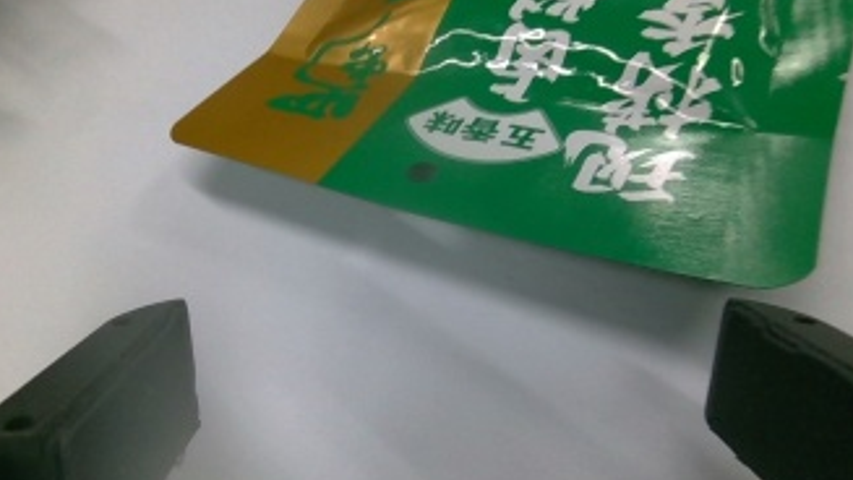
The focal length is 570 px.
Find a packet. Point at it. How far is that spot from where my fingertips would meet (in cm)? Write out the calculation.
Where the fingertips would meet: at (443, 319), depth ≈ 11.2 cm
Packet: at (588, 113), depth ≈ 14.1 cm
Forward = object depth - fingertip depth = 14.1 - 11.2 = 2.9 cm
Right of the fingertips ≈ 3.8 cm
Down from the fingertips ≈ -5.0 cm
Straight-line distance = √(forward² + right² + down²) = √(2.9² + 3.8² + (-5.0)²) = 6.9 cm
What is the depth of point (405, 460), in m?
0.123
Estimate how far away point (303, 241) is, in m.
0.157
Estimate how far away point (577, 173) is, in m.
0.133
